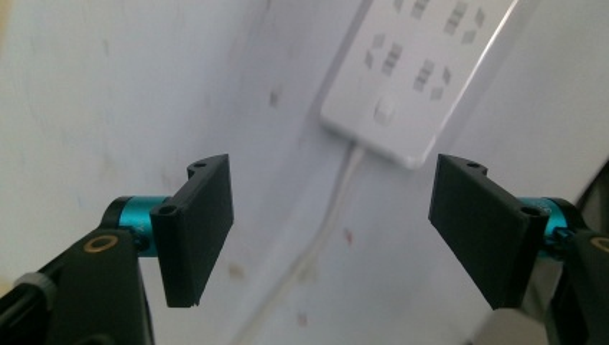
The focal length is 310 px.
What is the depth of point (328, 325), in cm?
29.7
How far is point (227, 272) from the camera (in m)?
0.298
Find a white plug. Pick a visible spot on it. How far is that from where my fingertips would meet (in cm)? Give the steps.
Where the fingertips would meet: pixel (332, 178), depth: about 11.2 cm
White plug: pixel (424, 39), depth: about 21.5 cm
Forward = object depth - fingertip depth = 21.5 - 11.2 = 10.3 cm
Right of the fingertips: about 7.3 cm
Down from the fingertips: about -9.4 cm
Total distance = sqrt(forward^2 + right^2 + down^2) = sqrt(10.3^2 + 7.3^2 + (-9.4)^2) = 15.7 cm
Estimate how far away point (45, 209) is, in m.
0.307
